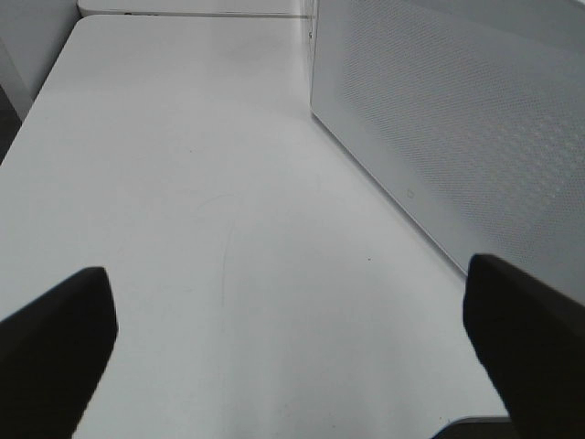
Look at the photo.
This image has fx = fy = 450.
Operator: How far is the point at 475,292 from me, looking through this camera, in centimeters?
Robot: Roughly 11.7 centimeters from the viewpoint.
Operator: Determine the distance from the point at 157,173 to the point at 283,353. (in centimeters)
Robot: That's roughly 23.5 centimeters.
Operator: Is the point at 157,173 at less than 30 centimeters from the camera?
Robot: no
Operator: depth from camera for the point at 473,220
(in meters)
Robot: 0.367 meters from the camera.
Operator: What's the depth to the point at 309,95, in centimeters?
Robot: Somewhere near 56.9 centimeters.
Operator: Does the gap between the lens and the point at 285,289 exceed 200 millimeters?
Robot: yes
